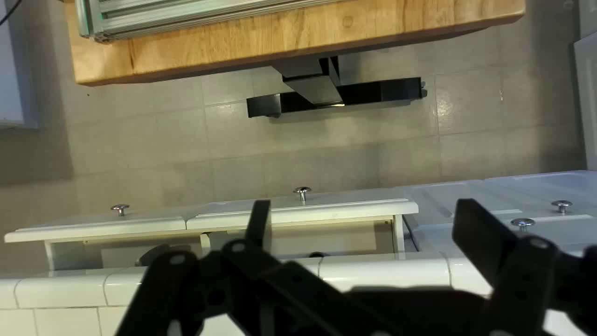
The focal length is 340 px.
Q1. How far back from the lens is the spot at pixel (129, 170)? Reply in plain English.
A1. From the lens, the spot at pixel (129, 170) is about 1565 mm away.

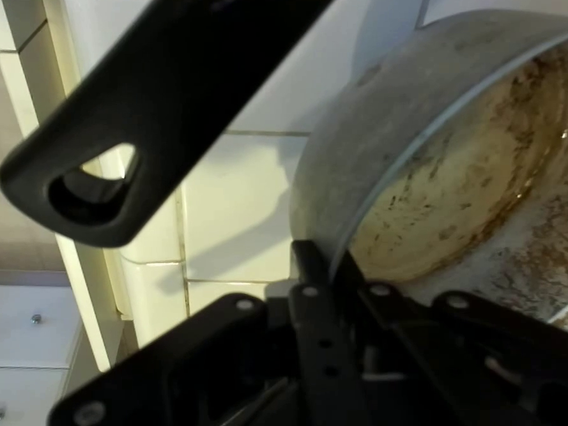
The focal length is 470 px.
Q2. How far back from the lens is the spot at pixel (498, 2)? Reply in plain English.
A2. From the lens, the spot at pixel (498, 2) is about 201 mm away.

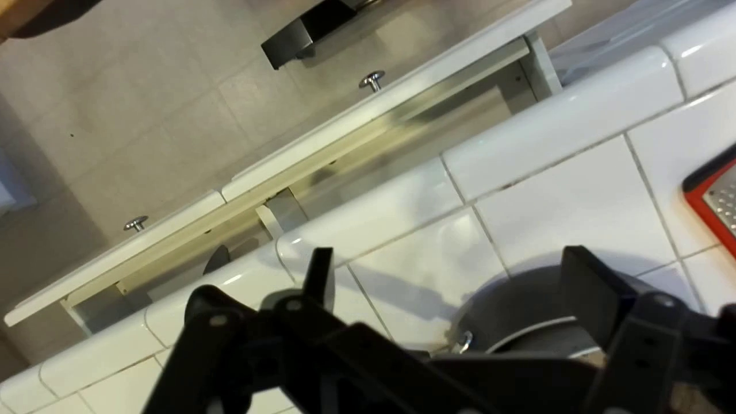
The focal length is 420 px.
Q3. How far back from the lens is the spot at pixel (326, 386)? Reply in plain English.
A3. From the lens, the spot at pixel (326, 386) is about 97 mm away.

